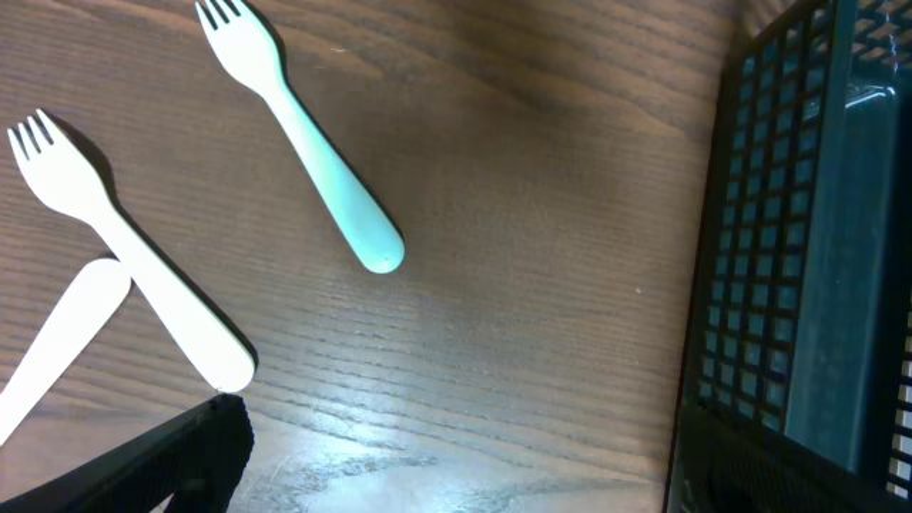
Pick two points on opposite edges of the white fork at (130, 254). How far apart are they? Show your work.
Real size ≈ 15.8 cm
Opposite edges: (17, 128), (247, 384)
Apparent size = √((247 - 17)² + (384 - 128)²) = 344 px
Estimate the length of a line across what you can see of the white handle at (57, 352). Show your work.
Real size ≈ 1.9 cm
Opposite edges: (36, 336), (70, 362)
Apparent size = √((70 - 36)² + (362 - 336)²) = 43 px
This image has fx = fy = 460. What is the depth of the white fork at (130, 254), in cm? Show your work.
Distance from the camera = focal length × real size / apparent size = 460 × 15.8 / 344 = 21.1 cm
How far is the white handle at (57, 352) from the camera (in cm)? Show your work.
Distance from the camera = focal length × real size / apparent size = 460 × 1.9 / 43 = 20.3 cm
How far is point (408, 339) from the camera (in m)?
0.230
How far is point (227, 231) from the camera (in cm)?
22.3
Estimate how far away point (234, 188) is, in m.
0.223
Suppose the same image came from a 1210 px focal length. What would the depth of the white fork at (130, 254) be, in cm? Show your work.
Distance from the camera = focal length × real size / apparent size = 1210 × 15.8 / 344 = 55.6 cm
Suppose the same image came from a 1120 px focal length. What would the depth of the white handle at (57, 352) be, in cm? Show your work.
Distance from the camera = focal length × real size / apparent size = 1120 × 1.9 / 43 = 49.5 cm
